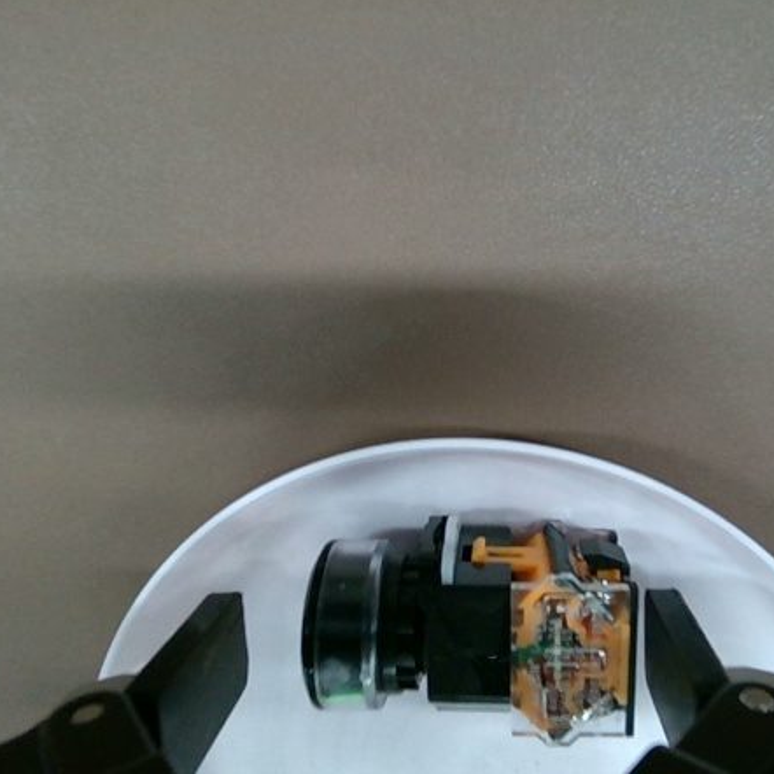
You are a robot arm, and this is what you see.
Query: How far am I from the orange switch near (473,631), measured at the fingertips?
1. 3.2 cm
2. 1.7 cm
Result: 1
